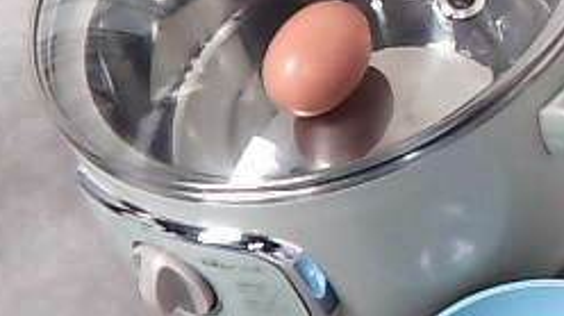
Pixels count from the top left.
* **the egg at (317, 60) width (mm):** 45
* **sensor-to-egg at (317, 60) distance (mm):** 447
